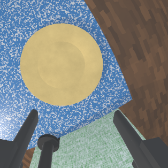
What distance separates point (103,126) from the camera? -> around 32.4 inches
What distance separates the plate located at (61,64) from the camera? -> around 15.4 inches
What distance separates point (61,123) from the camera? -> around 17.6 inches
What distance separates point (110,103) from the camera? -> around 17.9 inches
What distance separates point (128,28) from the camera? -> around 40.6 inches
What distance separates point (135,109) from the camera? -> around 48.9 inches
